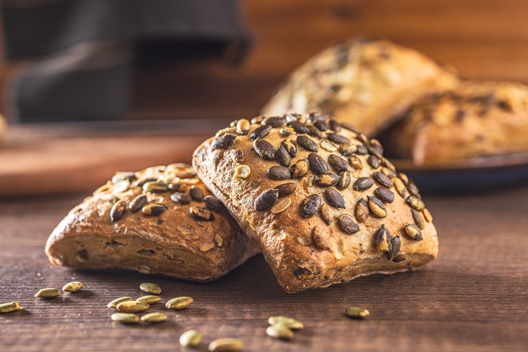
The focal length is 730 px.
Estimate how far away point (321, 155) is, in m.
0.286
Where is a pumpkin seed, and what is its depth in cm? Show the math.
Pixel: (132, 306)
Endpoints: (115, 307), (150, 305)
Size in pixels = sqrt((150 - 115)^2 + (307 - 305)^2) = 35 px
Real size: about 1.2 cm
Distance from the camera = focal length * real size / size in pixels = 730 * 1.2 / 35 = 25.0 cm
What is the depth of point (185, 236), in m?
0.279
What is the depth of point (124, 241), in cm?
28.6
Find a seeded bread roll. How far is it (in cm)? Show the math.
Pixel: (317, 199)
Endpoints: (201, 144), (435, 256)
Size in pixels = sqrt((435 - 201)^2 + (256 - 144)^2) = 259 px
Real size: about 9.9 cm
Distance from the camera = focal length * real size / size in pixels = 730 * 9.9 / 259 = 27.9 cm
